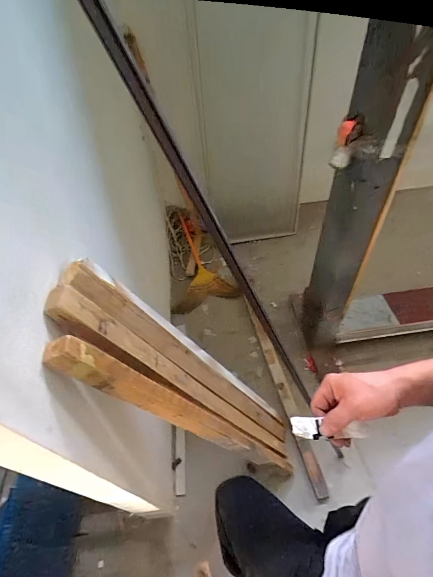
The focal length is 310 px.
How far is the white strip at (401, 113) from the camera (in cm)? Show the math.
Edges: (415, 77), (384, 159)
Physical size ≈ 21.6 cm
Apparent size = √((415 - 384)² + (159 - 77)²) = 88 px
Distance = focal length · physical size / apparent size = 310 · 21.6 / 88 = 76.1 cm
